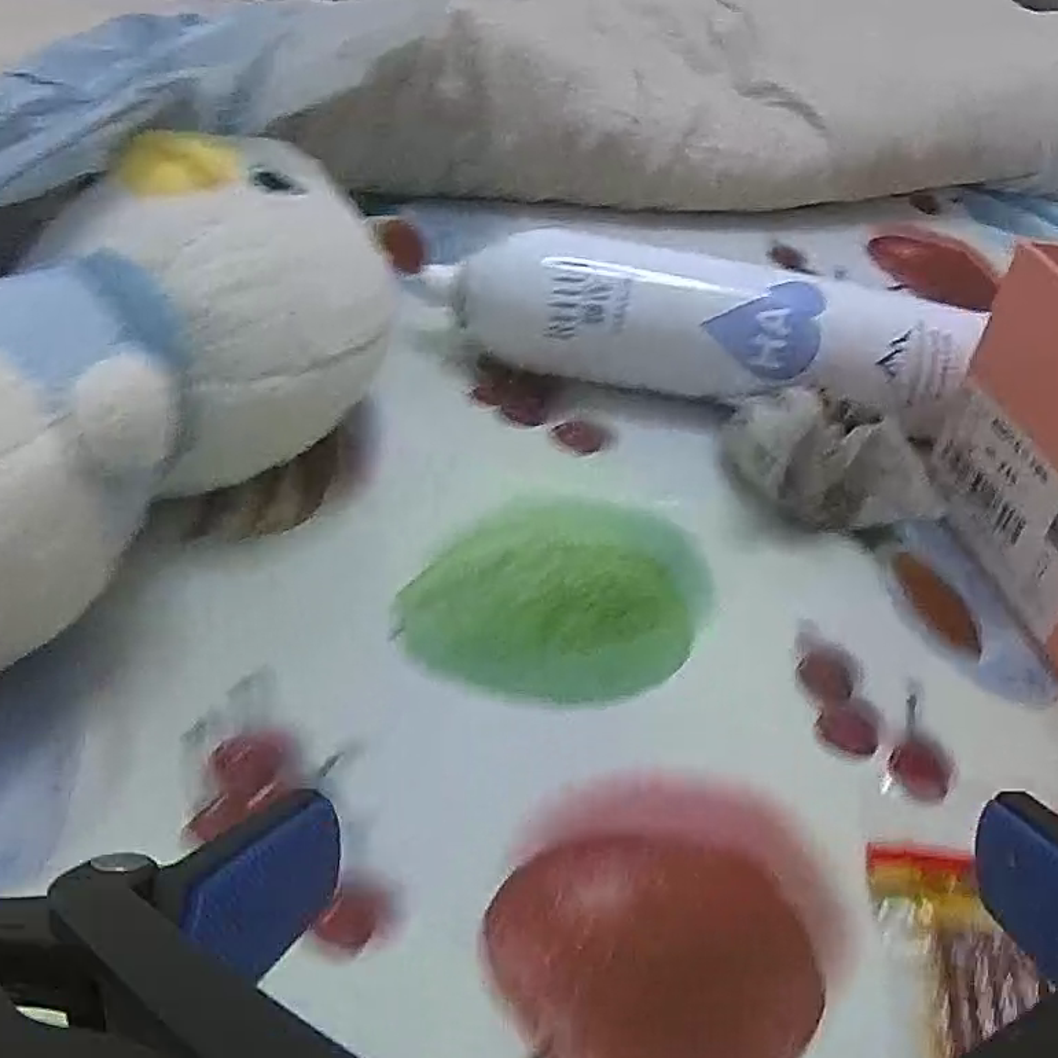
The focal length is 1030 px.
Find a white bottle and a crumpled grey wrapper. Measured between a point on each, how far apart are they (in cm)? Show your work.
White bottle: at (705, 320), depth: about 38.8 cm
Crumpled grey wrapper: at (829, 458), depth: about 35.8 cm
Offset across the image: about 7.0 cm
Depth offset = 38.8 - 35.8 = 3.0 cm
Straight-line distance = sqrt(offset across the image^2 + depth offset^2) = sqrt(7.0^2 + 3.0^2) = 7.6 cm
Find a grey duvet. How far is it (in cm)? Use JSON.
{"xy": [664, 59], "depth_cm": 55.6}
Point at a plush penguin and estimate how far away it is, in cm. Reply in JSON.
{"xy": [87, 417], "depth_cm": 22.0}
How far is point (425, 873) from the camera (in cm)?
25.0
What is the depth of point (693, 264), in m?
0.40
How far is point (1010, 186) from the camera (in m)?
0.67
